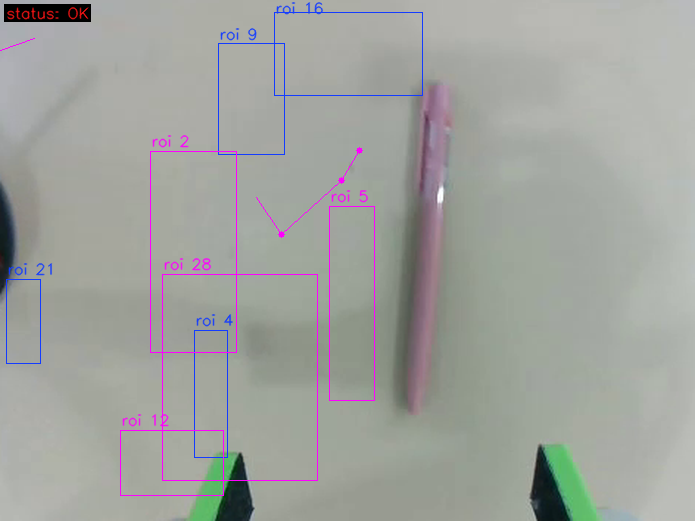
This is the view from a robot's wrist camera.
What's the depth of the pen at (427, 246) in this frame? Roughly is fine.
About 0.22 meters.

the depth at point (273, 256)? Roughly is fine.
About 0.22 meters.

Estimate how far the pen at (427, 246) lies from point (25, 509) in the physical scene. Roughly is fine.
About 0.27 meters.

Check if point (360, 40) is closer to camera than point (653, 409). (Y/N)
Y.

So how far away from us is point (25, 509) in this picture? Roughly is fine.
About 0.25 meters.

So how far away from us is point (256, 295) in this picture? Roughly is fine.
About 0.22 meters.

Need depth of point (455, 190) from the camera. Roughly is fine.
About 0.22 meters.

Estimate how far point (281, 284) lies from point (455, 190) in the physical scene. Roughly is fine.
About 0.08 meters.

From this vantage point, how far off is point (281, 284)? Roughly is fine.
About 0.22 meters.

